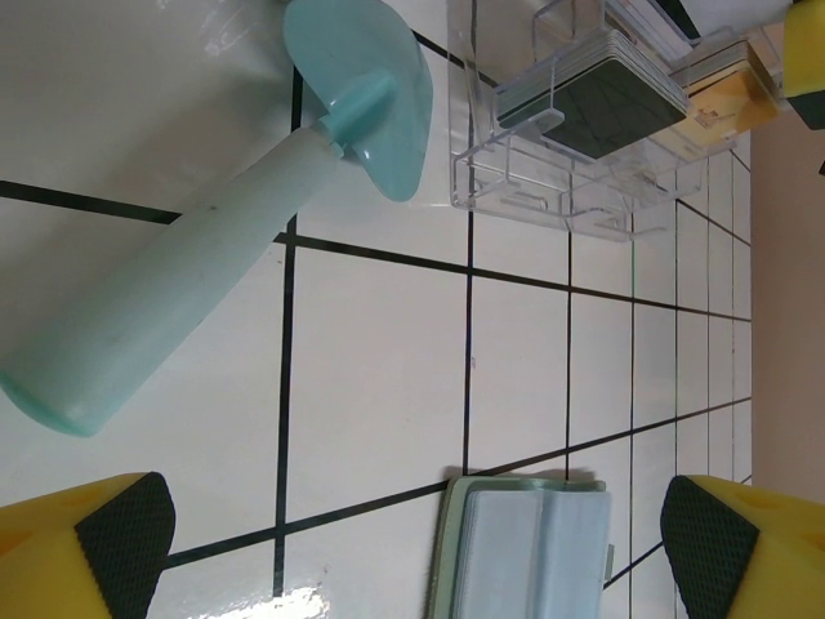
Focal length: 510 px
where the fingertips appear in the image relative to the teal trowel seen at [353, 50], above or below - below
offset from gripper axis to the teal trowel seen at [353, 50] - left: 0.021 m / up: 0.075 m
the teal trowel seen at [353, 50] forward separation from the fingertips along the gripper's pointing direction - 0.119 m
